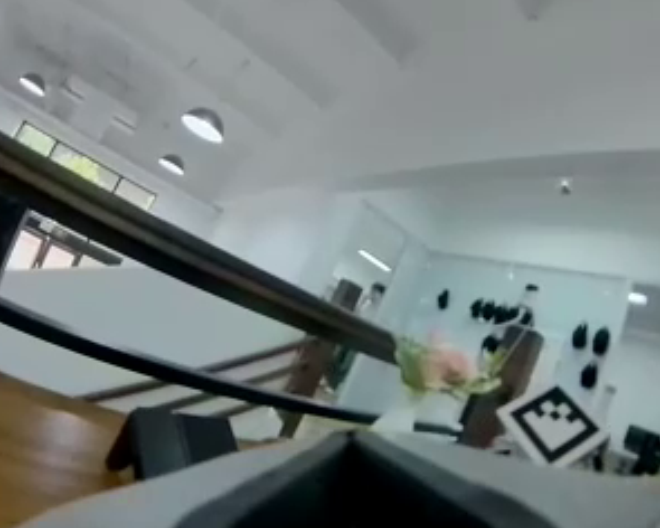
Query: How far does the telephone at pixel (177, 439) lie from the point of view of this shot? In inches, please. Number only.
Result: 17.0
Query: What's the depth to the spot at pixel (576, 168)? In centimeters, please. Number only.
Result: 202.6
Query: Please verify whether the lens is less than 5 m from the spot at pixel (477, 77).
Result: yes
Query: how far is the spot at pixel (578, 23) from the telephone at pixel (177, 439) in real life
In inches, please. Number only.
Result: 152.8
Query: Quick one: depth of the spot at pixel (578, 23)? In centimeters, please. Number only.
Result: 222.7
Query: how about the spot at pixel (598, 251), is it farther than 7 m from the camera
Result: no
